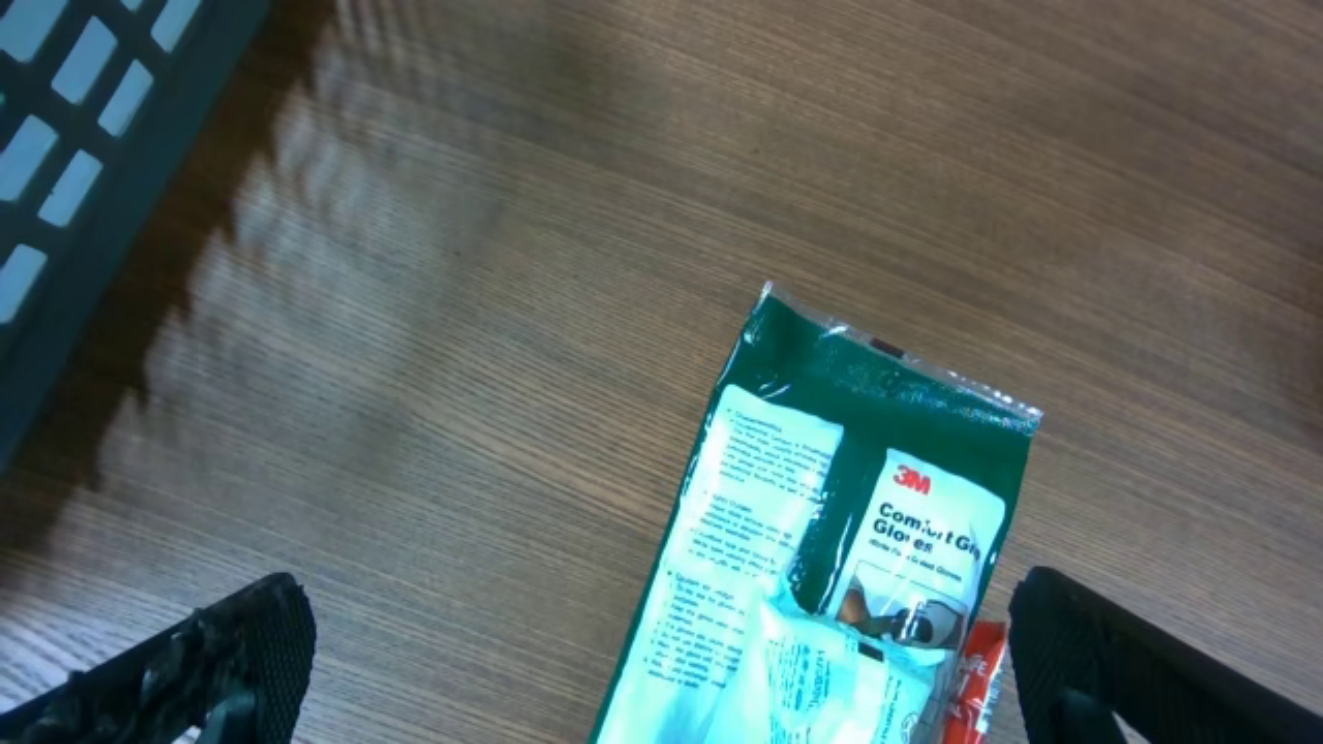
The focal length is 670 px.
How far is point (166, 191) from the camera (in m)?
0.281
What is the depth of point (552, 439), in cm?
27.7
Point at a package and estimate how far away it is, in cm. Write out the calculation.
Pixel: (852, 484)
Endpoints: (674, 509), (974, 614)
Size in pixels = √((974 − 674)² + (614 − 509)²) = 318 px
Real size ≈ 12.8 cm
Depth = focal length × real size ÷ size in pixels = 670 × 12.8 ÷ 318 = 27.0 cm
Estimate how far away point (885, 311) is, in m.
0.300
